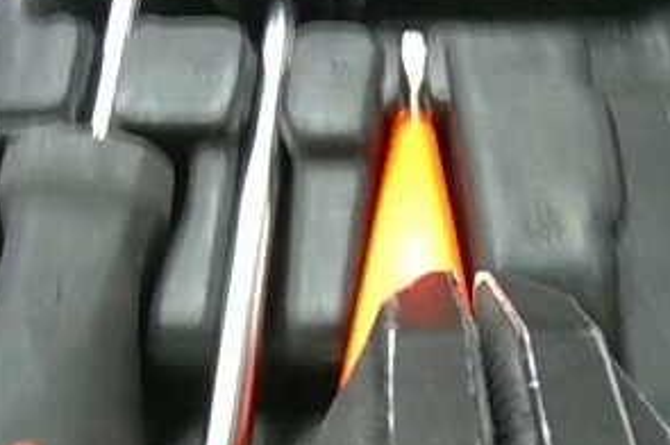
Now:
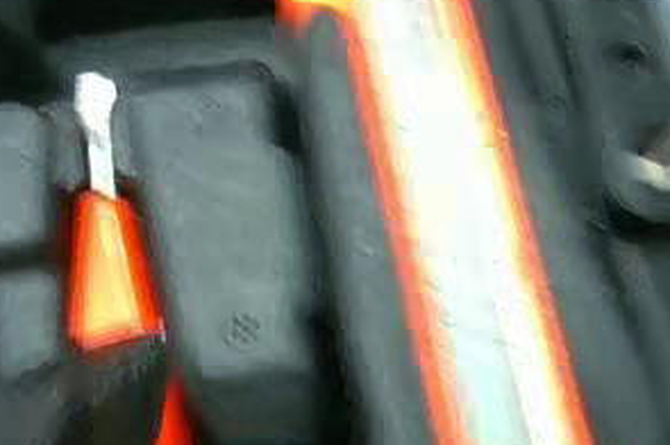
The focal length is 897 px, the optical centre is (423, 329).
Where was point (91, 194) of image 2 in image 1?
[406, 113]
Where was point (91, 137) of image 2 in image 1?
[408, 72]
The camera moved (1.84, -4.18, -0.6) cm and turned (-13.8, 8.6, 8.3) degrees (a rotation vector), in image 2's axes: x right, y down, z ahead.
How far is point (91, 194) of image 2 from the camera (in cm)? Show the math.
Same point in image 1: (406, 113)
Lens distortion: small
Without the rotation = (406, 113) rotated by (13.8, -8.6, -8.3) degrees = (210, -125)
Parallax in y = -125 - 194 = -319 px
Pixels from centre = -125 - 329 = -454 px
Depth = (focal length · move down - pixels from centre · move ahead) / parallax = (897 · (-4.18) - (-454) · (-0.6)) / (-319) = (-3749.46 - 272.4) / (-319) = -4021.86 / (-319) = 12.6 cm
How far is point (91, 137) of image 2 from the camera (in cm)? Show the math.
Same point in image 1: (408, 72)
Lens distortion: small
Without the rotation = (408, 72) rotated by (13.8, -8.6, -8.3) degrees = (204, -175)
Parallax in y = -175 - 137 = -312 px
Pixels from centre = -175 - 329 = -504 px
Depth = (focal length · move down - pixels from centre · move ahead) / parallax = (897 · (-4.18) - (-504) · (-0.6)) / (-312) = (-3749.46 - 302.4) / (-312) = -4051.86 / (-312) = 13.0 cm
